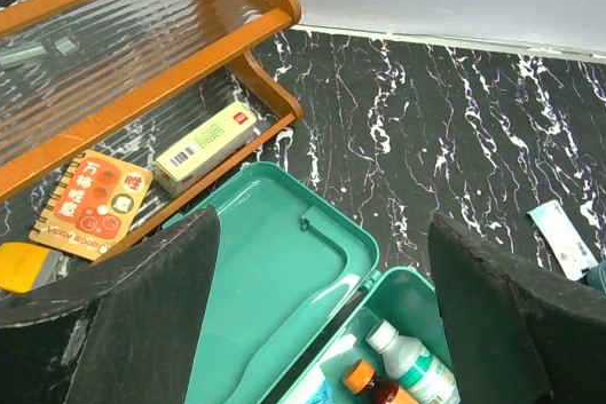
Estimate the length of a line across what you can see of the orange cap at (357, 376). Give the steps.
Real span ≈ 2.8 cm
Edges: (347, 387), (369, 365)
Apparent span = √((369 - 347)² + (387 - 365)²) = 31 px
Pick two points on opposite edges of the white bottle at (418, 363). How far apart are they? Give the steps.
Real span ≈ 4.0 cm
Edges: (400, 382), (430, 352)
Apparent span = √((430 - 400)² + (382 - 352)²) = 42 px
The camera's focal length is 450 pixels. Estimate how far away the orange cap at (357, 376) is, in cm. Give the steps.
Depth = focal length × real span / apparent span = 450 × 2.8 / 31 = 40.6 cm
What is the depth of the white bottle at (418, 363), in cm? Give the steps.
Depth = focal length × real span / apparent span = 450 × 4.0 / 42 = 42.9 cm
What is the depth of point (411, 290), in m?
0.40
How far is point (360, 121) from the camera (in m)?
0.60
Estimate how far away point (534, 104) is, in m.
0.70
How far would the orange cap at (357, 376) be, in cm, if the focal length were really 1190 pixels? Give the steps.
Depth = focal length × real span / apparent span = 1190 × 2.8 / 31 = 107.5 cm
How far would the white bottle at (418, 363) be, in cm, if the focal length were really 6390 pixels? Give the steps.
Depth = focal length × real span / apparent span = 6390 × 4.0 / 42 = 608.6 cm
